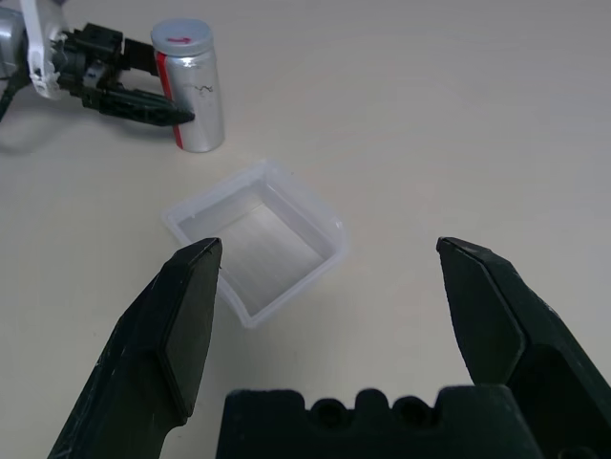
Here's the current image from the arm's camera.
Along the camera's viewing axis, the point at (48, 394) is 246 mm out.
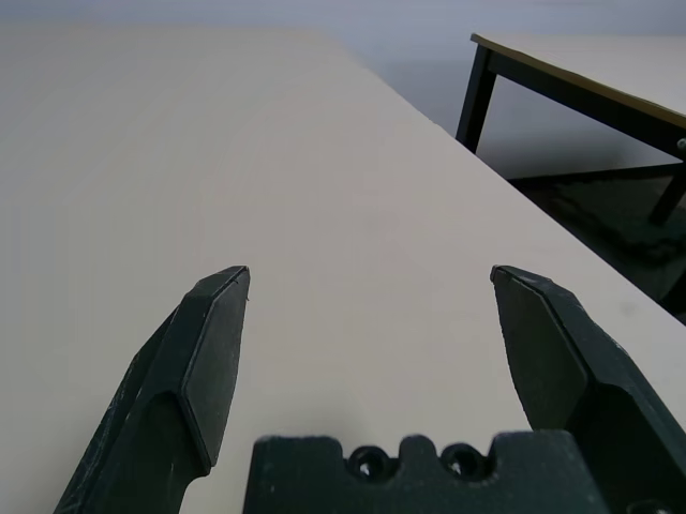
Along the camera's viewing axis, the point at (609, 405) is 75 mm out.
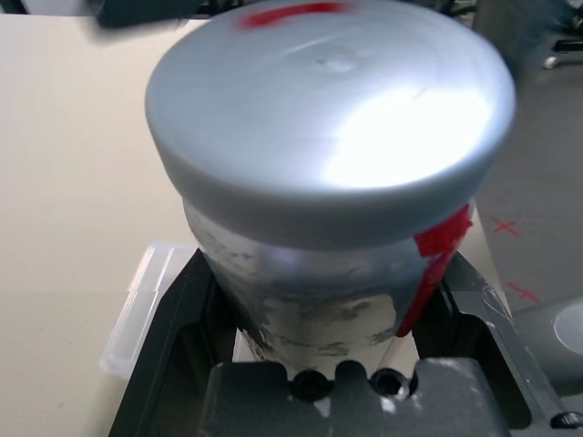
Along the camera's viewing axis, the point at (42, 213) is 327 mm out.
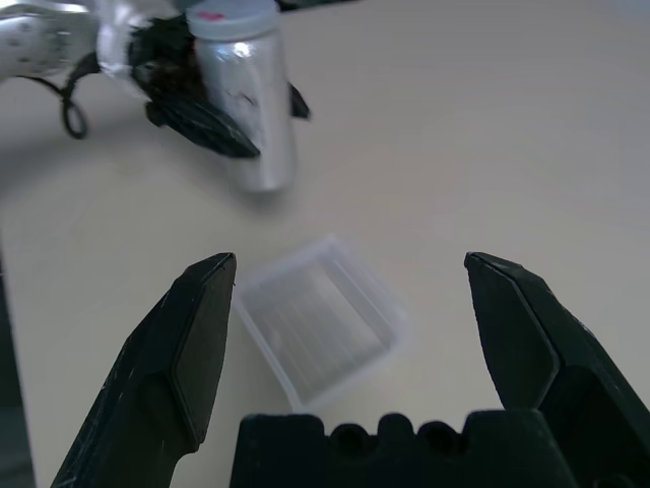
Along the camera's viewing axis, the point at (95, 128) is 507 mm out.
